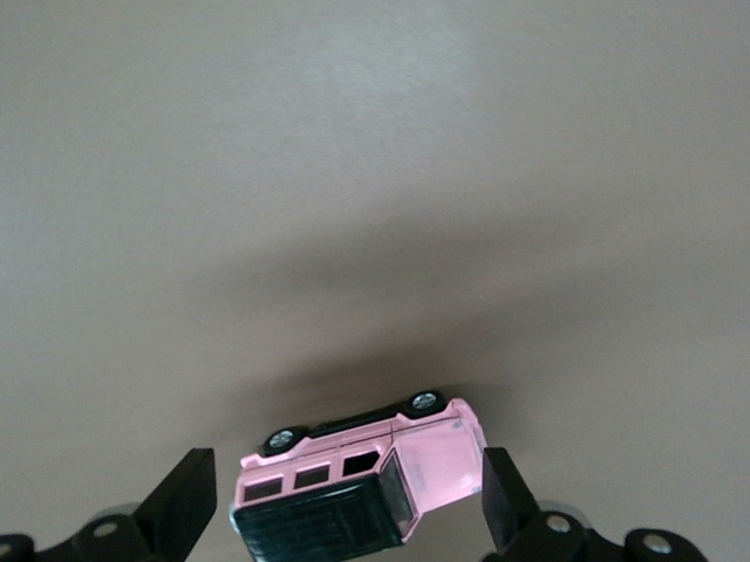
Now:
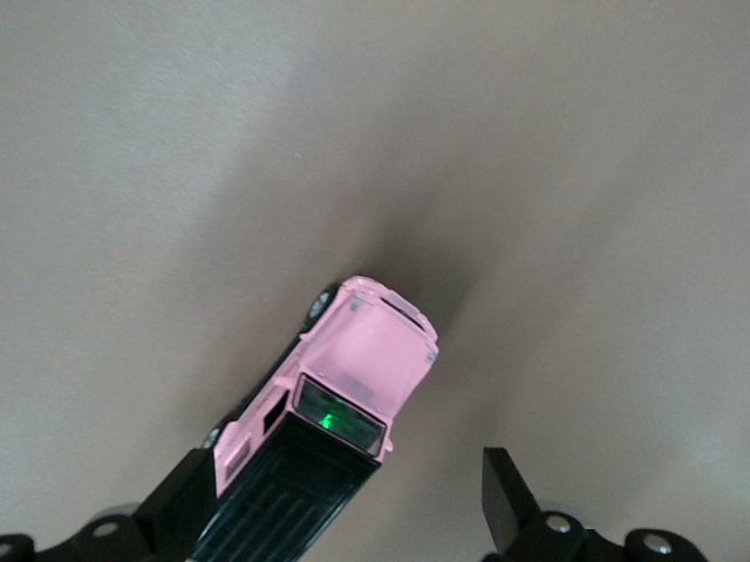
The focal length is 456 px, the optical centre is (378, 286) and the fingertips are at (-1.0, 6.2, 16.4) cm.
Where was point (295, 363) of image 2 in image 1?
[390, 434]
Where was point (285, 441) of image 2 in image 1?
[359, 492]
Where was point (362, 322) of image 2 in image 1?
[452, 439]
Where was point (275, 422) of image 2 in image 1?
[359, 473]
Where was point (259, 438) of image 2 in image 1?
[339, 475]
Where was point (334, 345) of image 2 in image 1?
[425, 444]
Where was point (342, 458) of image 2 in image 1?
[383, 523]
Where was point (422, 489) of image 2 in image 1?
out of view
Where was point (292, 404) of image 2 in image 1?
[379, 469]
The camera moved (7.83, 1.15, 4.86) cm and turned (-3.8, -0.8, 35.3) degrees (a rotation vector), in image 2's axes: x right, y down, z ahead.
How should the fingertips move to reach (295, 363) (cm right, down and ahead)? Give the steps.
Match in image 1: (390, 434)
Lens distortion: small
With the camera's turn undone = (390, 434) rotated by (3.8, 0.8, -35.3) degrees = (469, 368)
Disparity in x = 469 - 295 = 174 px
Pixels from centre = 469 - 378 = 91 px
Depth = (focal length × move right - pixels from centre × move ahead) / disparity = (456 × 7.83 - 91 × 4.86) / 174 = (3570.48 - 442.26) / 174 = 3128.22 / 174 = 18.0 cm
Right of the camera = (x - centre x) × depth / focal length = (295 - 378) × 18.0 / 456 = -3.3 cm
Down from the camera = (y - centre y) × depth / focal length = (363 - 286) × 18.0 / 456 = 3.0 cm
From the fingertips = (right, down, depth) - fingertips = (-3.3, 3.0, 18.0) - (-1.0, 6.2, 16.4) = (-2.3, -3.2, 1.6) cm
If I closed now, would that point be between the fingertips? no
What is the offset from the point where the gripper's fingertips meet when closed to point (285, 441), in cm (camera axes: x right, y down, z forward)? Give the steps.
Match in image 1: (359, 492)
Lens distortion: small
With the camera's turn undone = (359, 492) rotated by (3.8, 0.8, -35.3) degrees = (476, 431)
Disparity in x = 476 - 285 = 191 px
Pixels from centre = 476 - 378 = 98 px
Depth = (focal length × move right - pixels from centre × move ahead) / disparity = (456 × 7.83 - 98 × 4.86) / 191 = (3570.48 - 476.28) / 191 = 3094.2 / 191 = 16.2 cm
Right of the camera = (x - centre x) × depth / focal length = (285 - 378) × 16.2 / 456 = -3.3 cm
Down from the camera = (y - centre y) × depth / focal length = (441 - 286) × 16.2 / 456 = 5.5 cm
From the fingertips = (right, down, depth) - fingertips = (-3.3, 5.5, 16.2) - (-1.0, 6.2, 16.4) = (-2.3, -0.7, -0.2) cm
If I closed now, would that point be between the fingertips? maybe
